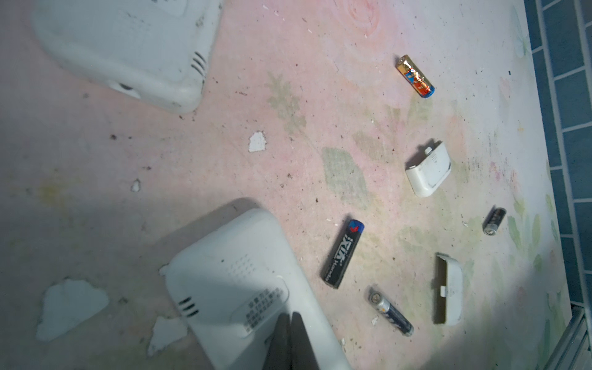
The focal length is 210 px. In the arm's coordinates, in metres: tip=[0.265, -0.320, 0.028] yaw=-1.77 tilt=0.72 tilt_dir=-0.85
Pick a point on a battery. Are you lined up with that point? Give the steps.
Battery: at (405, 66)
Spot straight below the gripper: (267, 306)
Gap right in the picture ≈ 0.121 m
Gap up in the picture ≈ 0.164 m
Picture right, in the arm's axes = (cos(yaw), sin(yaw)) = (cos(-1.77), sin(-1.77)) = (-0.198, -0.980)
Picture up, in the arm's axes = (-sin(yaw), cos(yaw)) = (0.980, -0.198)
Move = gap right · picture right + gap up · picture up = 0.121 · (-0.198, -0.980) + 0.164 · (0.980, -0.198) = (0.137, -0.151) m
Goal = tip + move = (0.265, -0.320) + (0.137, -0.151) = (0.402, -0.471) m
Length of the move = √(0.137² + (-0.151)²) = 0.204 m
Lined up (within 0.02 m)? 0.204 ≥ 0.02, so no
